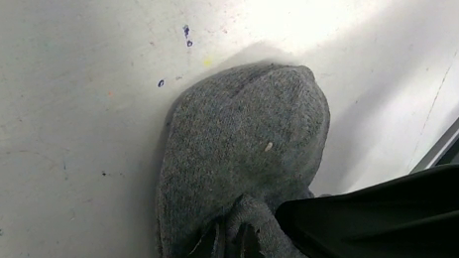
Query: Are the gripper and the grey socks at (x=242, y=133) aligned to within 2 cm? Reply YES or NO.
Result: NO
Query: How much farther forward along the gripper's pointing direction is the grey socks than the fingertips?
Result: around 1.3 cm
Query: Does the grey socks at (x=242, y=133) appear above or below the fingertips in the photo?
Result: above
